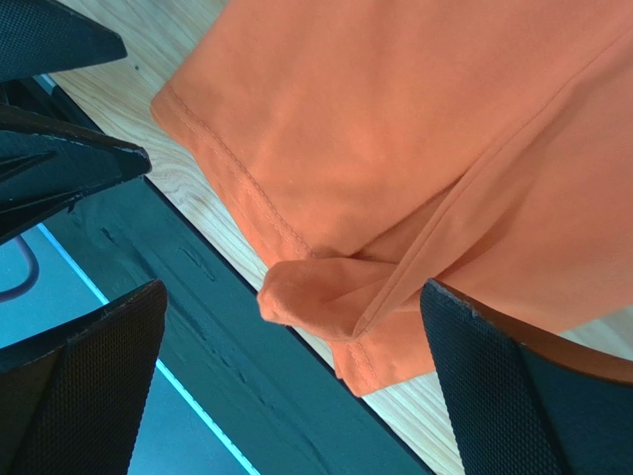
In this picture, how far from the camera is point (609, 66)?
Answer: 14.2cm
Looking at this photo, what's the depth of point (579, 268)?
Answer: 16.6cm
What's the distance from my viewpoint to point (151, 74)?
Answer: 24.2cm
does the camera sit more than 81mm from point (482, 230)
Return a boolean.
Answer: true
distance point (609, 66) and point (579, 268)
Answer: 7.2cm
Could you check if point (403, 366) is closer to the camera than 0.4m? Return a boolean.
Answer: true
